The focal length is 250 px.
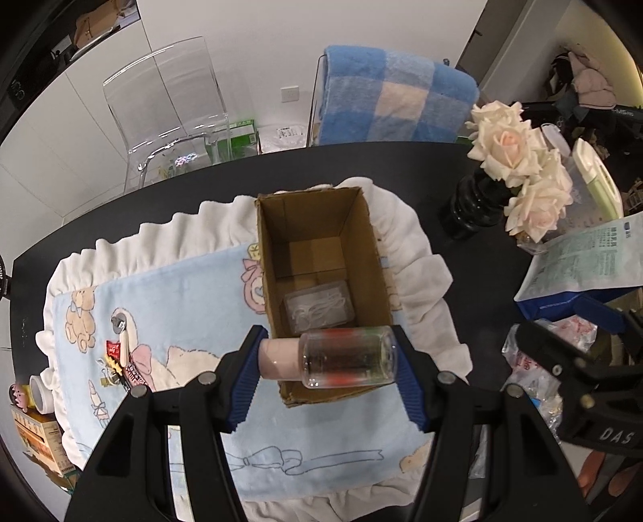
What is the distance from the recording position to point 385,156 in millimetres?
444

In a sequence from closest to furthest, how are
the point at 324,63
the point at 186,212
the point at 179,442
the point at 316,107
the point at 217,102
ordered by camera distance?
the point at 179,442 < the point at 186,212 < the point at 324,63 < the point at 316,107 < the point at 217,102

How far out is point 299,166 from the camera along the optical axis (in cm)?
41.8

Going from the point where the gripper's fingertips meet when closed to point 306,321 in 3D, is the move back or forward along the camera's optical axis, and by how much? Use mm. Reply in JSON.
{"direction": "forward", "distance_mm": 193}

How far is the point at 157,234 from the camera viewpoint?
0.350m

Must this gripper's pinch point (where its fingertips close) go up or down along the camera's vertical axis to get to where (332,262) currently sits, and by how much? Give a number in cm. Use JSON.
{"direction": "up", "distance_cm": 3.9}

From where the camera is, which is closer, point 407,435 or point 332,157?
point 407,435

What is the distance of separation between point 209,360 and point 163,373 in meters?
0.090

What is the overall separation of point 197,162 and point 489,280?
1.381 m

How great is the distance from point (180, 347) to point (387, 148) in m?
0.518

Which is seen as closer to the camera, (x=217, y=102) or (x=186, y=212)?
(x=186, y=212)

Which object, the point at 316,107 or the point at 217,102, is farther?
the point at 217,102

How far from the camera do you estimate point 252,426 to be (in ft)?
0.935

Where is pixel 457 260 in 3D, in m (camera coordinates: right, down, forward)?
(0.232, -0.009, 0.394)

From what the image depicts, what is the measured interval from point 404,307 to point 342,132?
491 mm

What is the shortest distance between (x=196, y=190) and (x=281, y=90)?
0.911 metres

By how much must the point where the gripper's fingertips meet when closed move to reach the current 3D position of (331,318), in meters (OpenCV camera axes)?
(0.006, 0.036, 0.197)

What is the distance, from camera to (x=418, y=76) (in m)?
0.444

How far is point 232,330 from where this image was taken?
1.065ft

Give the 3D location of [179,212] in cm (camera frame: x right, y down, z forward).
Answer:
(-26.3, -9.4, 37.5)

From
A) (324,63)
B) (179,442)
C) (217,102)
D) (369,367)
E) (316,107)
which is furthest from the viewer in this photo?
(217,102)

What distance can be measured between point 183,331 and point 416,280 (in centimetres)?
36.0

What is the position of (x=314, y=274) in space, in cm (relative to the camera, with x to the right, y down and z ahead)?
(-1.8, 1.3, 34.8)

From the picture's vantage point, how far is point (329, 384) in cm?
9.7

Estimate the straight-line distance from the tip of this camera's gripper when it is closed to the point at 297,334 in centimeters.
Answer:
20.2

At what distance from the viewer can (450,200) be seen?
37.9cm

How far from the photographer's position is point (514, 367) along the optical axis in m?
0.332
